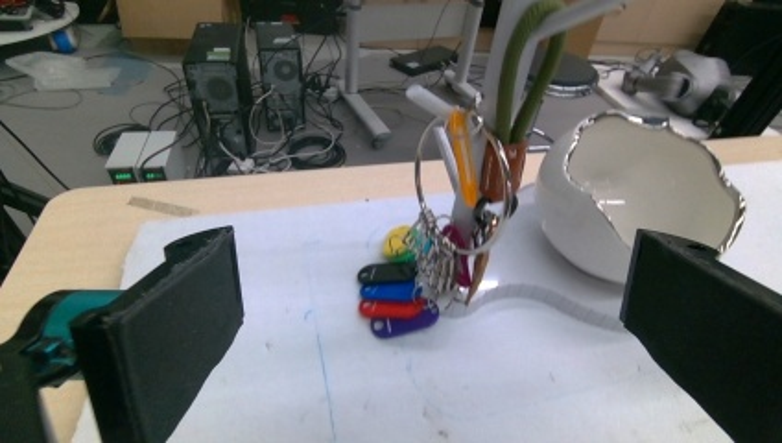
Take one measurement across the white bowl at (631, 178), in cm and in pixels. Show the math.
Physical span: about 13.7 cm
Opposite edges: (543, 218), (720, 165)
Apparent span = sqrt((720 - 543)^2 + (218 - 165)^2) = 185 px
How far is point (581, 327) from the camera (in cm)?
29.5
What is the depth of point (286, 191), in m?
0.41
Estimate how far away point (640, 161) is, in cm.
32.3
